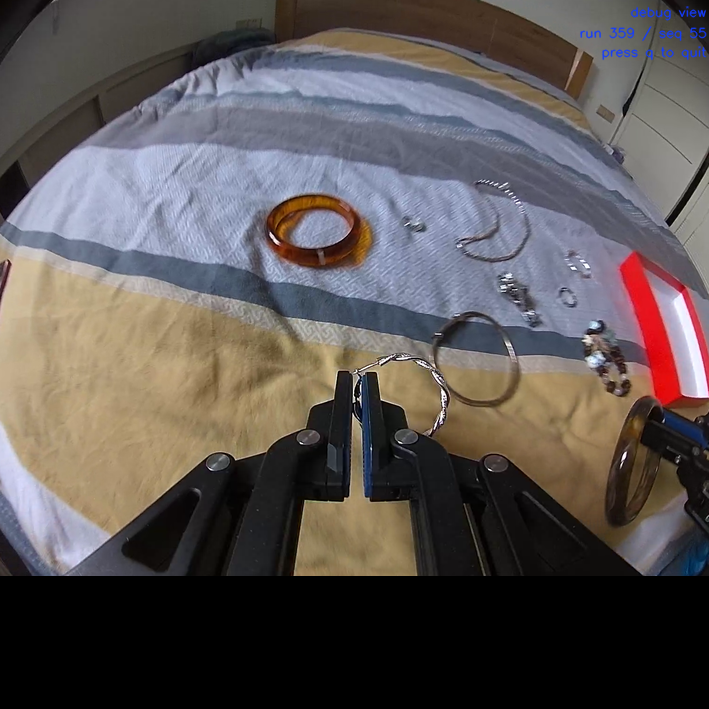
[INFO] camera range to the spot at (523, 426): 6 inches
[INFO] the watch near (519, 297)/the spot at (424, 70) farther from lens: the spot at (424, 70)
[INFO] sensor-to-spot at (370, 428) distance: 3 inches
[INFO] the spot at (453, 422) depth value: 6 inches
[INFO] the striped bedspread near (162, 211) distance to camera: 8 inches
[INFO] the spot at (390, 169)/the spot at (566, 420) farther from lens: the spot at (390, 169)
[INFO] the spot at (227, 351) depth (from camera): 6 inches
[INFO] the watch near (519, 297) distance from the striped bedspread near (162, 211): 13 inches
